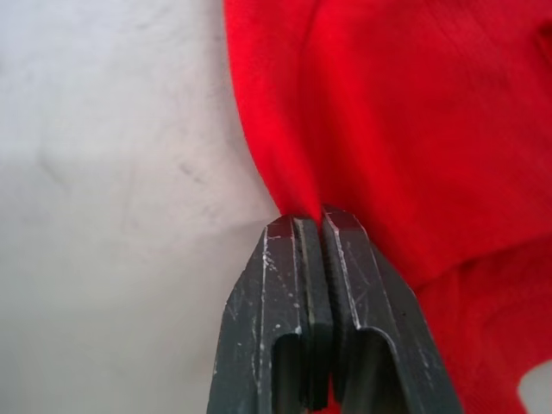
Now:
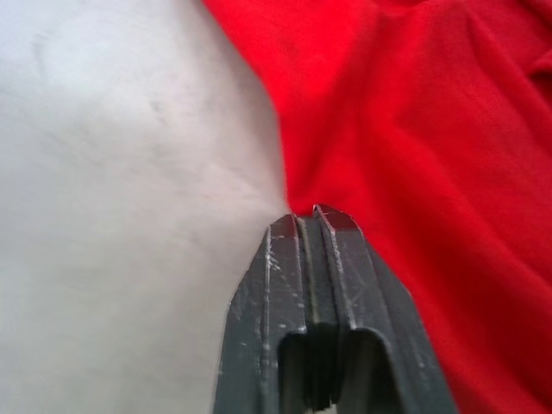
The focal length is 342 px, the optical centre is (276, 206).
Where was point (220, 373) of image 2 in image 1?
on the gripper
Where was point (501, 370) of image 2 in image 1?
out of view
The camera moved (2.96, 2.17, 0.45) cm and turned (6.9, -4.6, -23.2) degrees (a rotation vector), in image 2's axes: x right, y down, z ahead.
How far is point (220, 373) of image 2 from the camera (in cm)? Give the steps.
Same point in image 1: it moves with the camera, so can't triangulate
Depth ≈ 5.4 cm
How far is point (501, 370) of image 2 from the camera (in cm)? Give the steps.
Same point in image 1: out of view, so can't triangulate
Depth ≈ 8.5 cm
